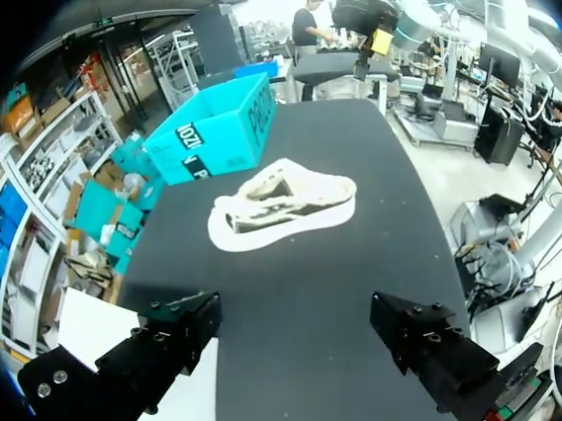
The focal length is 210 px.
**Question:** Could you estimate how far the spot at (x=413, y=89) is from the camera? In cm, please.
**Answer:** 219.8 centimetres

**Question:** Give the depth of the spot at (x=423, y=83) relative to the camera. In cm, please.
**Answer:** 207.2 centimetres

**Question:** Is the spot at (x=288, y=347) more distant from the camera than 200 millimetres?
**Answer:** Yes

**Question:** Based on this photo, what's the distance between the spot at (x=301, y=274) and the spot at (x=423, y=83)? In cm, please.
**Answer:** 331.1 centimetres

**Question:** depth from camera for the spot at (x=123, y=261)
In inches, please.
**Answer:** 41.0 inches

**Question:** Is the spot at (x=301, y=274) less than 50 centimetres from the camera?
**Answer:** Yes

